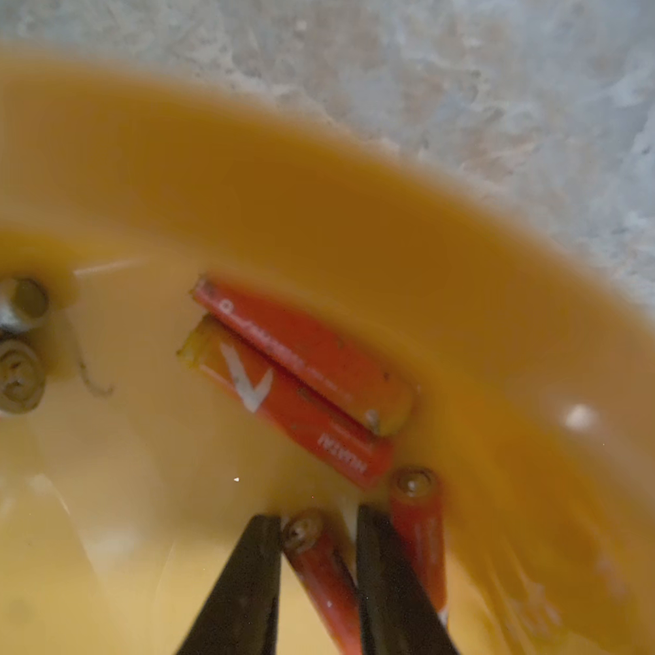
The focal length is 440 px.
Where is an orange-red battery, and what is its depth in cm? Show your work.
Position in the image: (214, 351)
Edge pixels: (190, 335), (385, 472)
Size in pixels = √((385 − 190)² + (472 − 335)²) = 238 px
Real size ≈ 4.3 cm
Depth = focal length × real size / size in pixels = 440 × 4.3 / 238 = 7.9 cm
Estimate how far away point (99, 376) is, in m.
0.088
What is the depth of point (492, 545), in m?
0.088
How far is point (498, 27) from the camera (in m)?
0.066
